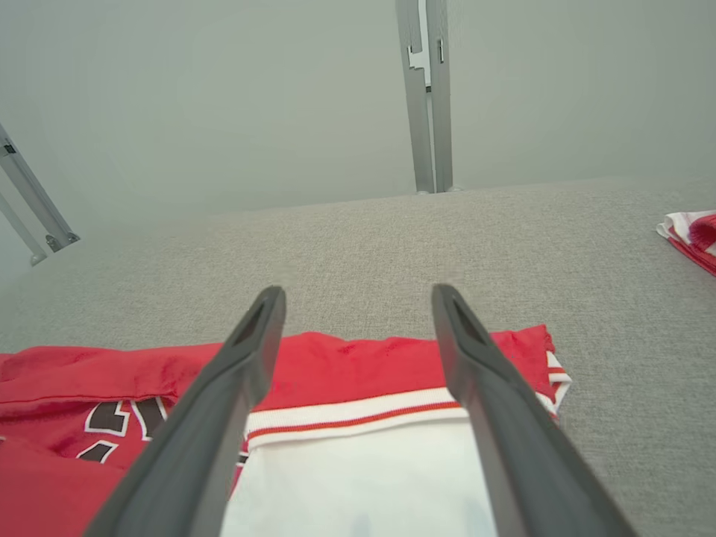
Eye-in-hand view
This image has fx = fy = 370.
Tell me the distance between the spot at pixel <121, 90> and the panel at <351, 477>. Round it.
Approximately 87 cm.
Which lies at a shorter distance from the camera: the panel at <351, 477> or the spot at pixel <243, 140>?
That's the panel at <351, 477>.
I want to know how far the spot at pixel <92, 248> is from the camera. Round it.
It's roughly 51 cm from the lens.
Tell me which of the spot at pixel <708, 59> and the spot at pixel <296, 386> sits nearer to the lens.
The spot at pixel <296, 386> is closest.
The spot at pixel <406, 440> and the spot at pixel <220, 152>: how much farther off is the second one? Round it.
The gap is 60 cm.
